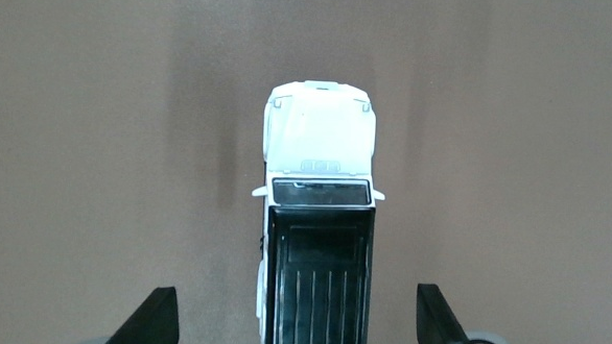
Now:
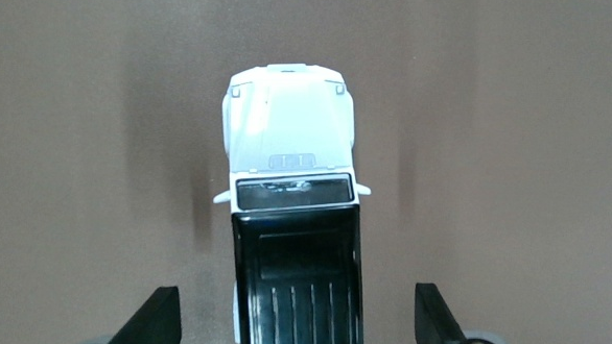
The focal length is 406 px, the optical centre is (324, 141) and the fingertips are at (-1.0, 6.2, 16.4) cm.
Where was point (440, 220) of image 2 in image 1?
[442, 221]
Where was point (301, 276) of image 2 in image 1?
[321, 263]
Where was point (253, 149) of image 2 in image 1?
[288, 153]
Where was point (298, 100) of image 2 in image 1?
[329, 113]
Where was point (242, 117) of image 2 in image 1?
[281, 125]
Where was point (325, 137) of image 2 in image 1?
[349, 147]
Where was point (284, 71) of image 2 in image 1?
[319, 88]
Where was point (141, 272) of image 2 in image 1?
[178, 249]
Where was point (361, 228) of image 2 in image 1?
[375, 228]
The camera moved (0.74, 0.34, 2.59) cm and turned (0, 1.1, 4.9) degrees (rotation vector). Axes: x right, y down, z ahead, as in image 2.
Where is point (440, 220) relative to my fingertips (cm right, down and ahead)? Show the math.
Match in image 1: (442, 221)
Lens distortion: small
With the camera's turn undone = (442, 221) rotated by (0, -1.1, -4.9) degrees = (440, 211)
Disparity in y = 211 - 220 = -9 px, too small to triangulate
Estimated depth ≈ 19.5 cm
Right of the camera = (x - centre x) × depth / focal length = (440 - 324) × 19.5 / 406 = 5.6 cm
Down from the camera = (y - centre y) × depth / focal length = (220 - 141) × 19.5 / 406 = 3.8 cm
Offset = (right, down, depth) - fingertips = (5.6, 3.8, 19.5) - (-1.0, 6.2, 16.4) = (6.6, -2.4, 3.1) cm
Between the fingers? no
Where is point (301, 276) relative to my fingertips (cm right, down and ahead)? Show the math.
Match in image 1: (321, 263)
Lens distortion: small
With the camera's turn undone = (321, 263) rotated by (0, -1.1, -4.9) degrees = (324, 263)
Disparity in x = 324 - 301 = 23 px
Pixels from centre = 324 - 324 = 0 px
Depth = (focal length × move right - pixels from centre × move ahead) / disparity = (406 × 0.74 - 0 × 2.59) / 23 = (300.44 - 0) / 23 = 300.44 / 23 = 13.1 cm
Right of the camera = (x - centre x) × depth / focal length = (301 - 324) × 13.1 / 406 = -0.7 cm
Down from the camera = (y - centre y) × depth / focal length = (276 - 141) × 13.1 / 406 = 4.4 cm
Offset = (right, down, depth) - fingertips = (-0.7, 4.4, 13.1) - (-1.0, 6.2, 16.4) = (0.3, -1.8, -3.3) cm
Between the fingers? no
